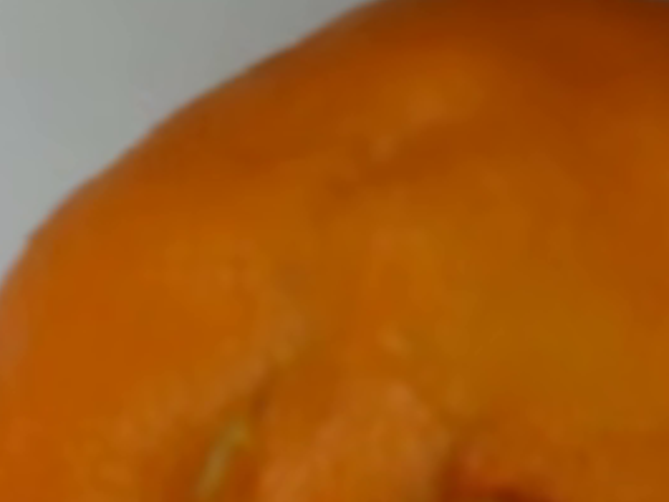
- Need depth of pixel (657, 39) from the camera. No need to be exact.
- about 9cm
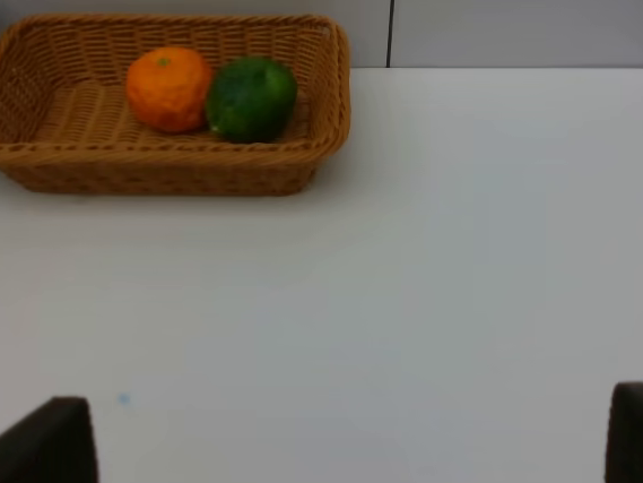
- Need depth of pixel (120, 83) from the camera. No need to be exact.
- about 64cm
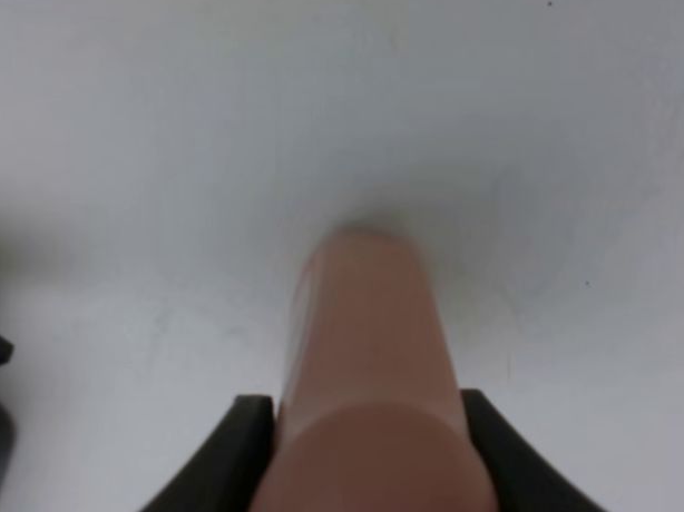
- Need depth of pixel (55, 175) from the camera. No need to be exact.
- about 17cm
